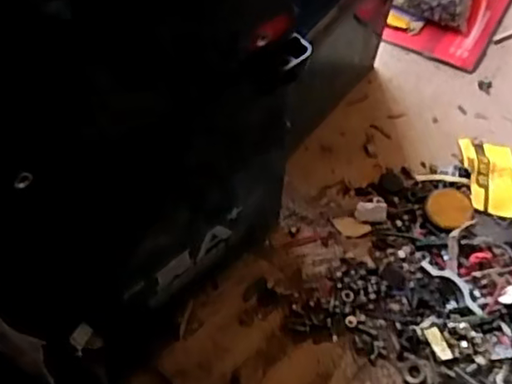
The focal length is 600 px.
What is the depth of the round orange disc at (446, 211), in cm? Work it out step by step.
Endpoints: (424, 209), (473, 209)
Real size: about 4.2 cm
Size in the image = 473 - 424 = 49 px
Distance from the camera = focal length * real size / size in the image = 600 * 4.2 / 49 = 51.4 cm
